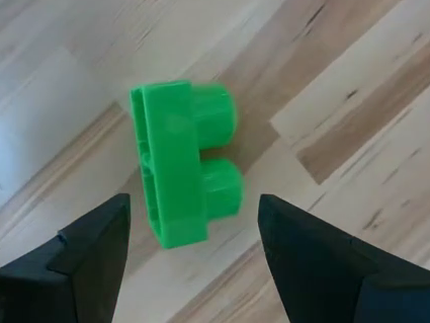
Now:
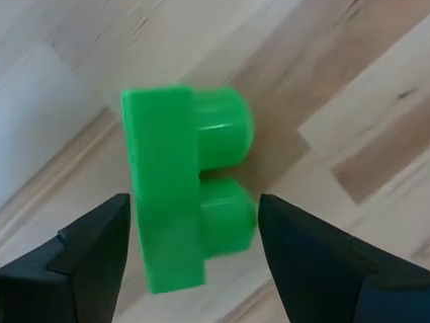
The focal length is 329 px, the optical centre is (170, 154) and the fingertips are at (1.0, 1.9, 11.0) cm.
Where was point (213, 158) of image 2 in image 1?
[210, 139]
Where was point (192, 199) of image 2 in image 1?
[195, 174]
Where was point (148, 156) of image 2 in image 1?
[160, 139]
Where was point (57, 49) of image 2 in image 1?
[75, 54]
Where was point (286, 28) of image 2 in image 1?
[258, 42]
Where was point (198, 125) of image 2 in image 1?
[196, 112]
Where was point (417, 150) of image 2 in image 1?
[362, 139]
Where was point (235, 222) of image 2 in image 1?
[230, 191]
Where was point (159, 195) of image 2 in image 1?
[169, 172]
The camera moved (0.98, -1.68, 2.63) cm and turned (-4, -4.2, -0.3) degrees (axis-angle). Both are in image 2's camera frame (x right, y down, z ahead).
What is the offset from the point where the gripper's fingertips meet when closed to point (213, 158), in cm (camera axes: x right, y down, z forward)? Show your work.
In image 1: (210, 139)
Lens distortion: small
Corrected for the turn = (210, 139) rotated by (4, 4.2, 0.3) degrees = (235, 116)
Disparity in y = 116 - 158 = -42 px
Pixels from centre = 116 - 154 = -38 px
Depth = (focal length · move down - pixels from centre · move ahead) / disparity = (329 · (-1.68) - (-38) · 2.63) / (-42) = (-552.72 - (-99.94)) / (-42) = -452.78 / (-42) = 10.8 cm
Right of the camera = (x - centre x) · depth / focal length = (213 - 170) · 10.8 / 329 = 1.4 cm
Down from the camera = (y - centre y) · depth / focal length = (158 - 154) · 10.8 / 329 = 0.1 cm
Offset = (right, down, depth) - fingertips = (1.4, 0.1, 10.8) - (1.0, 1.9, 11.0) = (0.4, -1.8, -0.2) cm
If I closed now, would that point be between the fingertips? maybe
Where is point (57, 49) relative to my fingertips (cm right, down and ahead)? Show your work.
In image 1: (75, 54)
Lens distortion: small
Corrected for the turn = (75, 54) rotated by (4, 4.2, 0.3) degrees = (99, 30)
Disparity in x = 99 - 57 = 42 px
Pixels from centre = 99 - 170 = -71 px
Depth = (focal length · move right - pixels from centre · move ahead) / disparity = (329 · 0.98 - (-71) · 2.63) / 42 = (322.42 - (-186.73)) / 42 = 509.15 / 42 = 12.1 cm
Right of the camera = (x - centre x) · depth / focal length = (57 - 170) · 12.1 / 329 = -4.2 cm
Down from the camera = (y - centre y) · depth / focal length = (49 - 154) · 12.1 / 329 = -3.9 cm
Offset = (right, down, depth) - fingertips = (-4.2, -3.9, 12.1) - (1.0, 1.9, 11.0) = (-5.2, -5.8, 1.1) cm
If I closed now, would that point be between the fingertips? no
